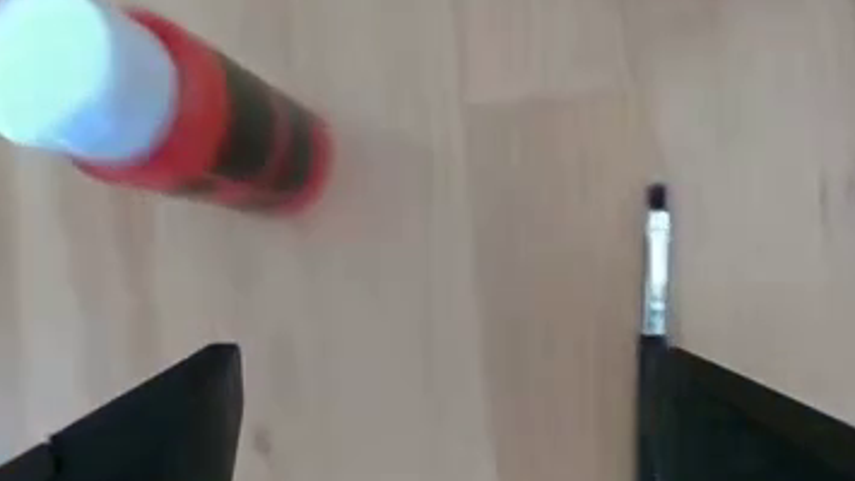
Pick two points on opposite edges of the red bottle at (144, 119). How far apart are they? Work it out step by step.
Physical size ≈ 3.1 cm
Opposite edges: (121, 184), (177, 28)
Size in pixels = sqrt((177 - 121)^2 + (184 - 28)^2) = 166 px
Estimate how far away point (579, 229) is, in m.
0.199
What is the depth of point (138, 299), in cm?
23.0
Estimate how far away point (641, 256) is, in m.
0.195
